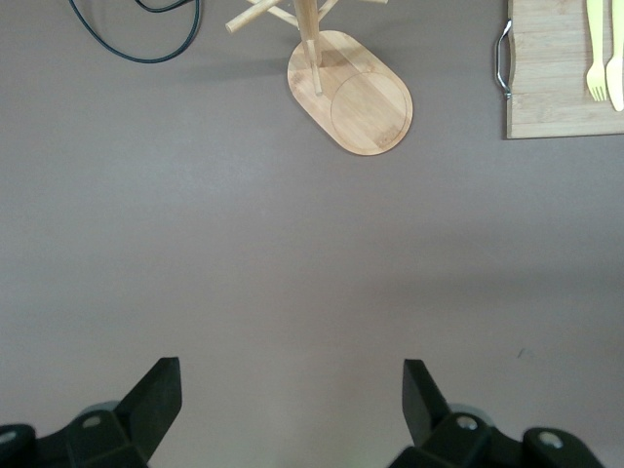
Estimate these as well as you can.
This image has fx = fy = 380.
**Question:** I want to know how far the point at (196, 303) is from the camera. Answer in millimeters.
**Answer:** Around 654 mm.

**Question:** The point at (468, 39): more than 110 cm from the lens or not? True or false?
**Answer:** false

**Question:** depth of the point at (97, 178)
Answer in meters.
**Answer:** Somewhere near 0.638 m.

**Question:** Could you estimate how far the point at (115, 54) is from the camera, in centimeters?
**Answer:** About 61.5 cm from the camera.

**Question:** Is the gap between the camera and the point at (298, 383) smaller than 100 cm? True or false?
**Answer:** true

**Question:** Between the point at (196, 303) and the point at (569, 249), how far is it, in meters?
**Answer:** Just about 0.633 m.

